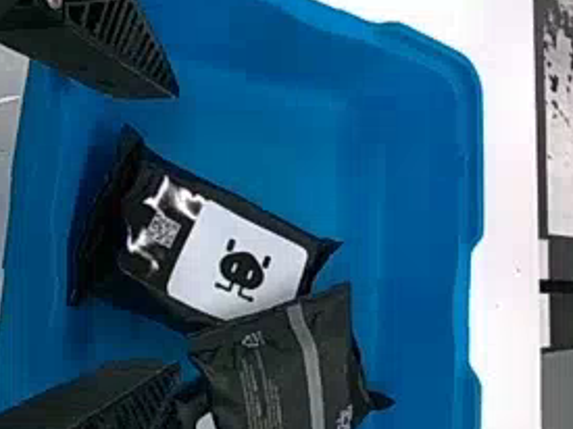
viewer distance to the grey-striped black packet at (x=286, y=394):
23 cm.
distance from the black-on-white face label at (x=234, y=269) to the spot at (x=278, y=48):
13 cm.
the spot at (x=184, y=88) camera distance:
27 cm.
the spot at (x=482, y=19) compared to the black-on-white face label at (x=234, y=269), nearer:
The black-on-white face label at (x=234, y=269).
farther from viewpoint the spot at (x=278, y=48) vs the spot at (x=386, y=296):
The spot at (x=386, y=296).
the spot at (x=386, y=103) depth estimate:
31 cm.
